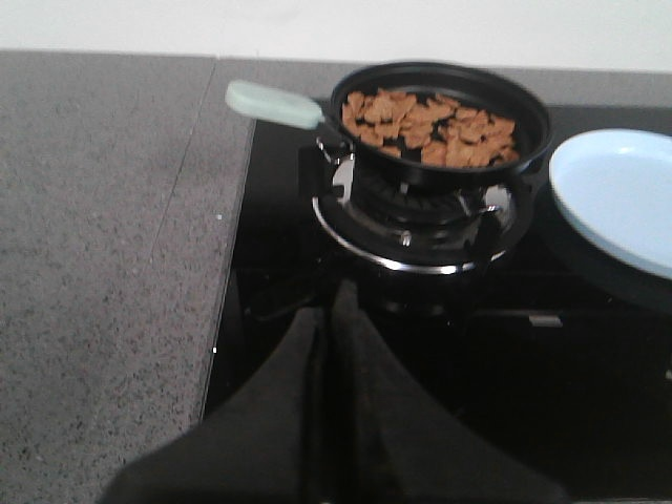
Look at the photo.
<question>How far does the camera sit from the spot at pixel (387,104) in cm? Just the number.</question>
<answer>42.2</answer>
<question>Looking at this photo, what's the depth of the spot at pixel (406,183) in cm? Just the number.</question>
<answer>34.9</answer>
<question>How far is the spot at pixel (18,395) from me, looking through this camera in cm? Just the number.</question>
<answer>30.4</answer>
<question>Distance from camera to the spot at pixel (2,23) minus distance to the spot at pixel (399,174): what is it in cm? Just the number.</question>
<answer>26.5</answer>
<question>Which is farther out, the spot at pixel (310,194) or the spot at pixel (651,27)?</question>
<answer>spot at pixel (651,27)</answer>
